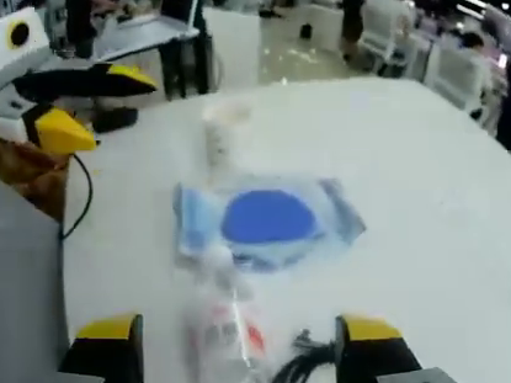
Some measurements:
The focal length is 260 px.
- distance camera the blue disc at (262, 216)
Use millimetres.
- 316 millimetres.
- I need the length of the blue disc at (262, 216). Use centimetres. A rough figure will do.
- 11 centimetres.
